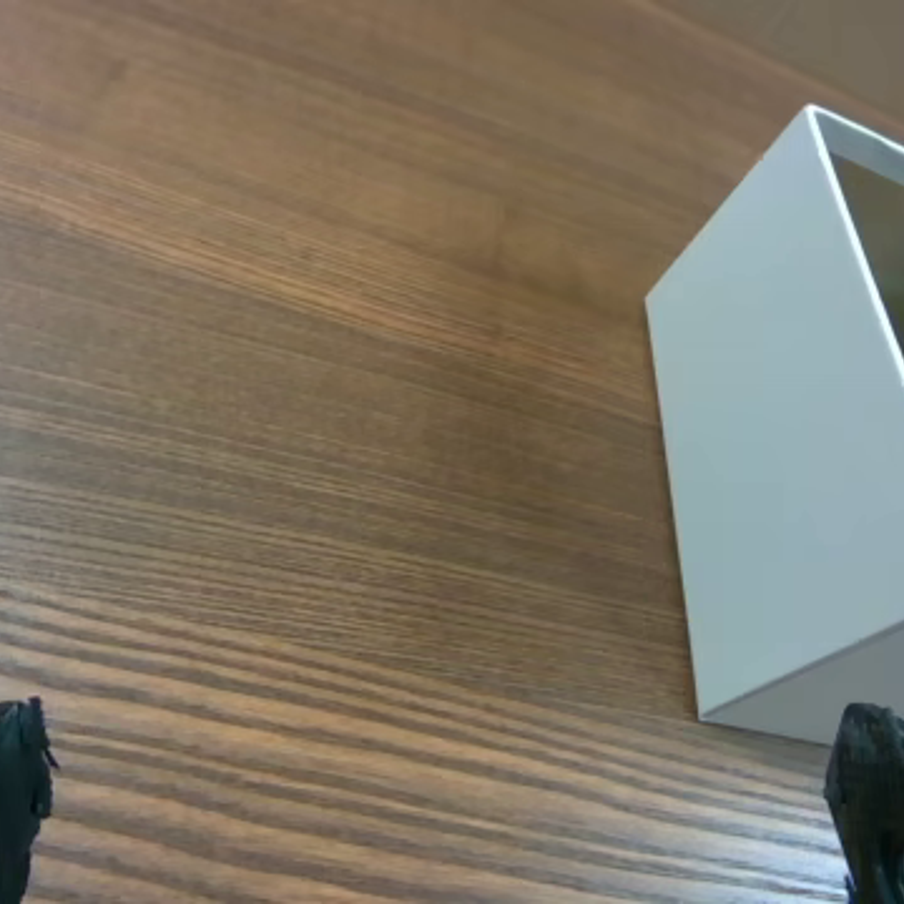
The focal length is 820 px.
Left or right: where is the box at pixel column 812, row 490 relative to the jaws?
right
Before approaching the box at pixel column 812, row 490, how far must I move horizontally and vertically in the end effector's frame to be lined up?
Right by 101 millimeters and down by 35 millimeters
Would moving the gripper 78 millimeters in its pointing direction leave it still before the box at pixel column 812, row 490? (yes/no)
Yes
